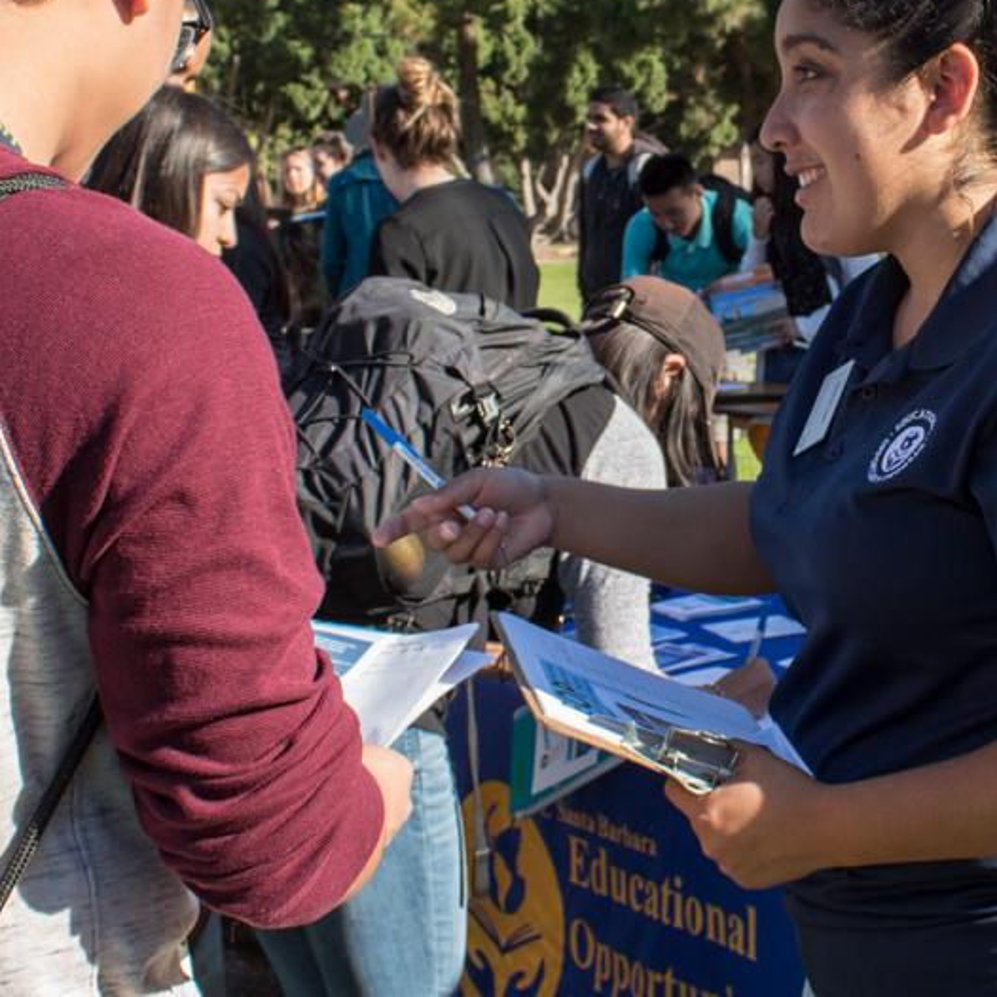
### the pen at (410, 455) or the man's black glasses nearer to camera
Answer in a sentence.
The nearer one is the man's black glasses.

